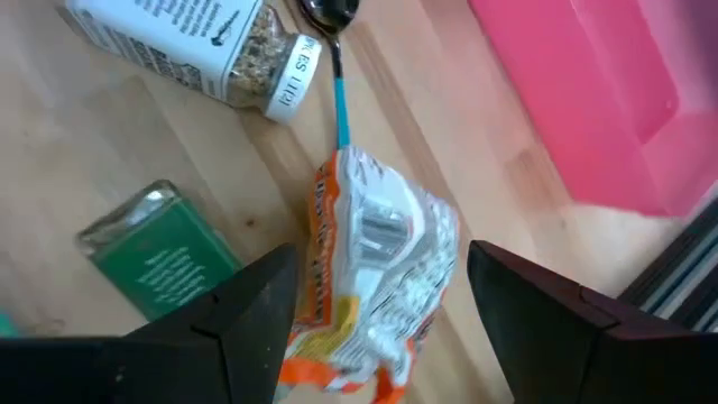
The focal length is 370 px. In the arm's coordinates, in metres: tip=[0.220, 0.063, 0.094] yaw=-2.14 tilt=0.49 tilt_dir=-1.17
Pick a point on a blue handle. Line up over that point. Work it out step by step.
Blue handle: at (342, 115)
Spot straight below the gripper: (356, 250)
Gap right in the picture ≈ 0.012 m, ignoring height (the point only appears left of the landing spot because of the viewpoint)
Gap up in the picture ≈ 0.074 m
Picture right, in the arm's axes = (cos(yaw), sin(yaw)) = (cos(-2.14), sin(-2.14)) = (-0.539, -0.842)
Picture up, in the arm's axes = (-sin(yaw), cos(yaw)) = (0.842, -0.539)
Move = gap right * picture right + gap up * picture up = 0.012 * (-0.539, -0.842) + 0.074 * (0.842, -0.539) = (0.056, -0.050) m
New position = tip + move = (0.220, 0.063) + (0.056, -0.050) = (0.276, 0.013) m
Distance to move = sqrt(0.056^2 + (-0.050)^2) = 0.075 m
Already lined up (within 0.02 m)? 0.075 >= 0.02, so no
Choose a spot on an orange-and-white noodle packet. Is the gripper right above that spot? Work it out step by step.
Orange-and-white noodle packet: at (376, 275)
Spot straight below the gripper: (356, 250)
Gap right in the picture ≈ 0.009 m
Gap up in the picture ≈ -0.010 m
Picture right, in the arm's axes = (cos(yaw), sin(yaw)) = (cos(-2.14), sin(-2.14)) = (-0.539, -0.842)
Picture up, in the arm's axes = (-sin(yaw), cos(yaw)) = (0.842, -0.539)
Move = gap right * picture right + gap up * picture up = 0.009 * (-0.539, -0.842) + (-0.010) * (0.842, -0.539) = (-0.013, -0.002) m
New position = tip + move = (0.220, 0.063) + (-0.013, -0.002) = (0.207, 0.061) m
Distance to move = sqrt((-0.013)^2 + (-0.002)^2) = 0.013 m
Lined up (within 0.02 m)? 0.013 < 0.02, so yes
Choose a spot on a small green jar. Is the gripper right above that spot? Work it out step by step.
Small green jar: at (150, 264)
Spot straight below the gripper: (356, 250)
Gap right in the picture ≈ -0.079 m
Gap up in the picture ≈ -0.007 m
Picture right, in the arm's axes = (cos(yaw), sin(yaw)) = (cos(-2.14), sin(-2.14)) = (-0.539, -0.842)
Picture up, in the arm's axes = (-sin(yaw), cos(yaw)) = (0.842, -0.539)
Move = gap right * picture right + gap up * picture up = -0.079 * (-0.539, -0.842) + (-0.007) * (0.842, -0.539) = (0.037, 0.070) m
New position = tip + move = (0.220, 0.063) + (0.037, 0.070) = (0.257, 0.133) m
Distance to move = sqrt(0.037^2 + 0.070^2) = 0.079 m
Lined up (within 0.02 m)? 0.079 >= 0.02, so no
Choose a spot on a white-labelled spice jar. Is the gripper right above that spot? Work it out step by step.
White-labelled spice jar: at (195, 51)
Spot straight below the gripper: (356, 250)
Gap right in the picture ≈ -0.064 m
Gap up in the picture ≈ 0.084 m
Picture right, in the arm's axes = (cos(yaw), sin(yaw)) = (cos(-2.14), sin(-2.14)) = (-0.539, -0.842)
Picture up, in the arm's axes = (-sin(yaw), cos(yaw)) = (0.842, -0.539)
Move = gap right * picture right + gap up * picture up = -0.064 * (-0.539, -0.842) + 0.084 * (0.842, -0.539) = (0.105, 0.009) m
New position = tip + move = (0.220, 0.063) + (0.105, 0.009) = (0.325, 0.072) m
Distance to move = sqrt(0.105^2 + 0.009^2) = 0.105 m
Lined up (within 0.02 m)? 0.105 >= 0.02, so no
